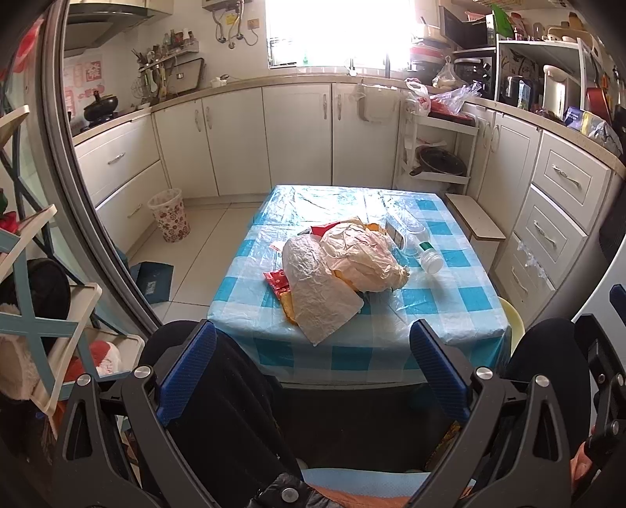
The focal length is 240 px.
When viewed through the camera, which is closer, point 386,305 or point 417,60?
point 386,305

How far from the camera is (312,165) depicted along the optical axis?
1332mm

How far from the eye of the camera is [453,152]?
1.15m

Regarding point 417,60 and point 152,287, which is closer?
point 152,287

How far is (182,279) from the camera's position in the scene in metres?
1.02

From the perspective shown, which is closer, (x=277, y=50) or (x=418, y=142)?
(x=418, y=142)

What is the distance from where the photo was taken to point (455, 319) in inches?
12.55

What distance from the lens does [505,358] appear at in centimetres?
25.9

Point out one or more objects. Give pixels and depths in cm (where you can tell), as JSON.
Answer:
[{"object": "low table", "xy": [450, 313], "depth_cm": 33.1}, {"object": "empty clear bottle", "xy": [411, 238]}, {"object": "small wooden stool", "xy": [475, 221], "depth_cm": 86.0}, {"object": "yellow basin", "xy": [511, 317]}, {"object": "shelf rack", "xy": [57, 328]}, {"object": "patterned waste basket", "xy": [169, 215], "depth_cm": 114.1}]

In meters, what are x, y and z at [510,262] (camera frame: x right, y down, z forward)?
(0.824, 0.034, 0.744)

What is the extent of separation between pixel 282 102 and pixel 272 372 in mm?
1264

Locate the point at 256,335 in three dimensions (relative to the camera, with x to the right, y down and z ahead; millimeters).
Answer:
(-77, 115, 322)

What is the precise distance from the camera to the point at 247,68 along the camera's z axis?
1354 mm

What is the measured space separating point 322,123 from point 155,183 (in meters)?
1.10

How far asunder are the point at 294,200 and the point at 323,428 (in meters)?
0.64

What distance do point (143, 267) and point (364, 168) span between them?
51.58 inches

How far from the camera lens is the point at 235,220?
1387mm

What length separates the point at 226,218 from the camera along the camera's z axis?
4.638 feet
